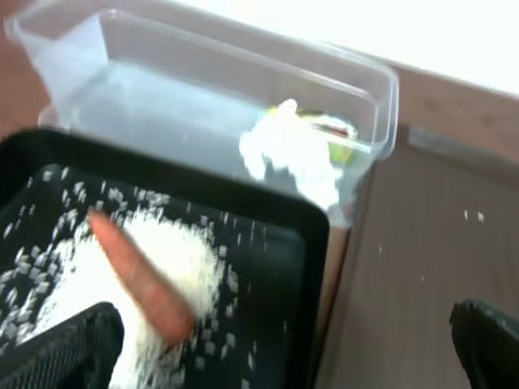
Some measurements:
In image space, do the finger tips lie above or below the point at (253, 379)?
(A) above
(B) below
A
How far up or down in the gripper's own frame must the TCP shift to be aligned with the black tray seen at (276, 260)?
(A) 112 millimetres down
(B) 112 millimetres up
A
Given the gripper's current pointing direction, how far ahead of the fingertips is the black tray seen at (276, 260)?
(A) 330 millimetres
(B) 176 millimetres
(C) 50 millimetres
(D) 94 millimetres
B
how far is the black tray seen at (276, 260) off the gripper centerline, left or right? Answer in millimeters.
7 millimetres to the left
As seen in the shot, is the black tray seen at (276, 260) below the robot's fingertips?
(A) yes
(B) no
B
